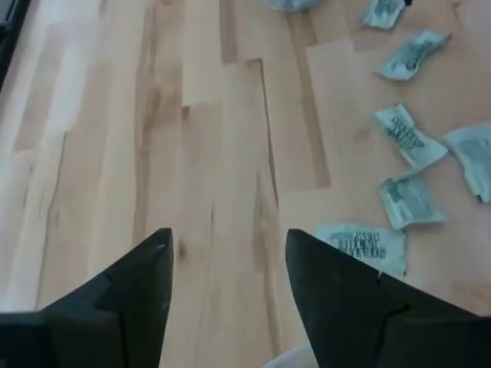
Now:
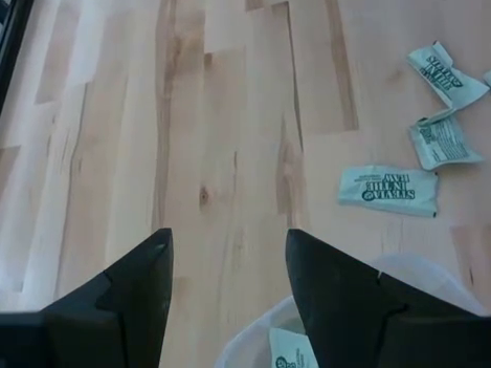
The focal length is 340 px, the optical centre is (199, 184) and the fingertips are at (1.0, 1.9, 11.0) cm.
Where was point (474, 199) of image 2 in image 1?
[440, 258]
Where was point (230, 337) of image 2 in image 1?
out of view
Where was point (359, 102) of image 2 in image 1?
[330, 159]
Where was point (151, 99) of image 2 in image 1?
[130, 150]
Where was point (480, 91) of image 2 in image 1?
[439, 153]
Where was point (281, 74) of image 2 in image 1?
[255, 129]
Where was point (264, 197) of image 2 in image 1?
[241, 254]
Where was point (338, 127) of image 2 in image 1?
[311, 184]
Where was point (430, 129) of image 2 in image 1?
[397, 188]
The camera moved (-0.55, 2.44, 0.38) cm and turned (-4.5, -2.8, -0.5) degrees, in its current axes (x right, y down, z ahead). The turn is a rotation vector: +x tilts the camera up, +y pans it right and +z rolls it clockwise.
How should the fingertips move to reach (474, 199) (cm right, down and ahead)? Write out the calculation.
In image 1: (440, 258)
Lens distortion: small
Corrected for the turn = (440, 258) rotated by (4.5, 2.8, 0.5) degrees = (462, 235)
Shift in y = 235 - 199 = 36 px
Pixels from centre = 235 - 184 = 51 px
Depth = (focal length * move down - pixels from centre * move ahead) / shift = (340 * 2.44 - 51 * 0.38) / 36 = (829.6 - 19.38) / 36 = 810.22 / 36 = 22.5 cm
Right of the camera ≈ 18.5 cm
Down from the camera ≈ 1.0 cm
From the fingertips = (right, down, depth) - fingertips = (18.5, 1.0, 22.5) - (1.0, 1.9, 11.0) = (17.5, -0.9, 11.5) cm
Between the fingers? no
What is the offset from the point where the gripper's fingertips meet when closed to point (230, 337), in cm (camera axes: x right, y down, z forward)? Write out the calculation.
In image 1: out of view, so can't triangulate
Depth by eye ≈ 24.1 cm
Right of the camera = (x - centre x) * depth / focal length = (230 - 199) * 24.1 / 340 = 2.2 cm
Down from the camera = (y - centre y) * depth / focal length = (337 - 184) * 24.1 / 340 = 10.8 cm
From the fingertips = (right, down, depth) - fingertips = (2.2, 10.8, 24.1) - (1.0, 1.9, 11.0) = (1.2, 8.9, 13.1) cm
Between the fingers? no
